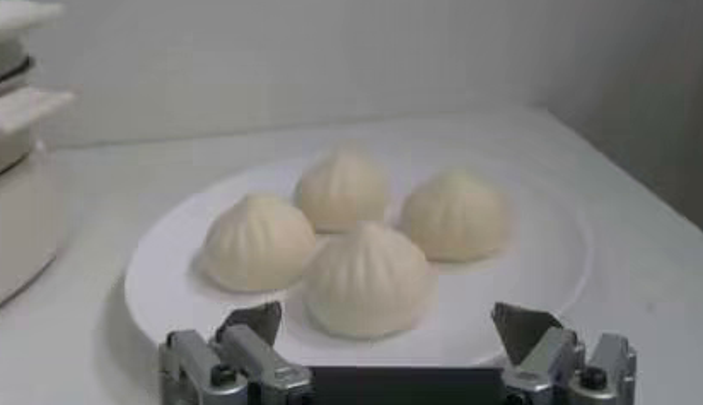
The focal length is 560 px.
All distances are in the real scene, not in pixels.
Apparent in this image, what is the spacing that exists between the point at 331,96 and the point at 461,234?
37.5cm

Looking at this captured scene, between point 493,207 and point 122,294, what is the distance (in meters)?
0.274

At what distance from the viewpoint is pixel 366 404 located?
152 mm

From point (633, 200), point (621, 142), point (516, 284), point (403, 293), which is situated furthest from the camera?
point (621, 142)

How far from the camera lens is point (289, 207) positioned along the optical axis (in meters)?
0.385

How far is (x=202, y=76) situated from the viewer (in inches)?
26.76

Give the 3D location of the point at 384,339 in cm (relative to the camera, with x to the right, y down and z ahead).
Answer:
(2.0, 7.9, 32.7)

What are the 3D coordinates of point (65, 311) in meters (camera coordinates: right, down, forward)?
(-0.199, 0.076, 0.396)

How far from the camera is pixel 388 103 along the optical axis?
70.5 cm

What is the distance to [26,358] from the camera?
35.3cm

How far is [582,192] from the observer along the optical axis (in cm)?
52.9

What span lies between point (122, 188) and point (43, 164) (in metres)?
0.149

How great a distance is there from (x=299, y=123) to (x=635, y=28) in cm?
43.9

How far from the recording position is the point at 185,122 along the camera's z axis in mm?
704

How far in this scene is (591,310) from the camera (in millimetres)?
372

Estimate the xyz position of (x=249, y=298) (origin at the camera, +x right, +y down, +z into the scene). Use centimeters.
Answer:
(-6.8, 6.4, 37.9)

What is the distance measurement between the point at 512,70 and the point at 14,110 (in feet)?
1.805

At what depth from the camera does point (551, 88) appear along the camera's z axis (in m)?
0.709

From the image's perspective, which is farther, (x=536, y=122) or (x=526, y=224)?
(x=536, y=122)

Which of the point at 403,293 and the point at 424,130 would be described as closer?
the point at 403,293

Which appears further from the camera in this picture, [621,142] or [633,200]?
[621,142]

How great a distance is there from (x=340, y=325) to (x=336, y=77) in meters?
0.429

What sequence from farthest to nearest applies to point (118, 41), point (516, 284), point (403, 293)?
point (118, 41)
point (516, 284)
point (403, 293)
